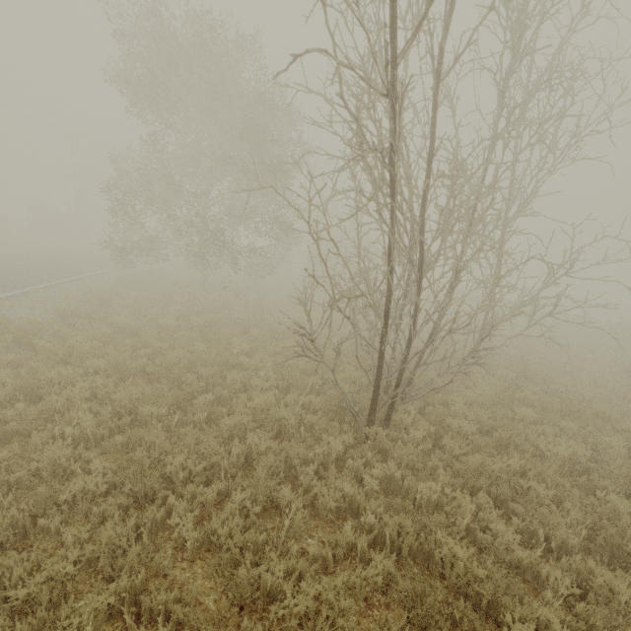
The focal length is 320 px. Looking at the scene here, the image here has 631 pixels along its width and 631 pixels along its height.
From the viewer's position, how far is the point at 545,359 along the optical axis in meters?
13.7

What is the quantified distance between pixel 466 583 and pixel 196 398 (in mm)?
5896

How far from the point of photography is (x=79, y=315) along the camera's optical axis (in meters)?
10.6

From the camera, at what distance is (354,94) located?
18.6 ft

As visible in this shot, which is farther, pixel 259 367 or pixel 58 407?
pixel 259 367

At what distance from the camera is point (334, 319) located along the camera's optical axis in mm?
16109

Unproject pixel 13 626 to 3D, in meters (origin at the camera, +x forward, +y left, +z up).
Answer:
(2.94, 2.82, -2.90)

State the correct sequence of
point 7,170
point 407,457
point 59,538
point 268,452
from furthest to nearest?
point 7,170 → point 407,457 → point 268,452 → point 59,538

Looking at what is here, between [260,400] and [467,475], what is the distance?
417 cm

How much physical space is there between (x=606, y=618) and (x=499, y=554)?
1125mm

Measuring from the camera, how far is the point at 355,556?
13.9 ft

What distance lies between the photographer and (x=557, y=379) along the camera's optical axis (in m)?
11.3

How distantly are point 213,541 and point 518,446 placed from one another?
656 cm

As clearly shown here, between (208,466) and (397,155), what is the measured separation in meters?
5.13

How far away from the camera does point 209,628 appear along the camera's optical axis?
280cm

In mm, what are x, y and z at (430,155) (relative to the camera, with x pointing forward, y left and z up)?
(5527, -2012, 2807)

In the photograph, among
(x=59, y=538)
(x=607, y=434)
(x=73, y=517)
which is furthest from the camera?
(x=607, y=434)

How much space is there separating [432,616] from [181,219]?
17.1 metres

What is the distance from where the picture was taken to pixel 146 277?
19.2 m

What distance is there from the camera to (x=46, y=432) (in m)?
5.25

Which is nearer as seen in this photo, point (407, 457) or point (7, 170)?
point (407, 457)

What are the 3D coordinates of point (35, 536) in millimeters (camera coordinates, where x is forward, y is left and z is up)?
(3895, 3462, -2732)

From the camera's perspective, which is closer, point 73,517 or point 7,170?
point 73,517
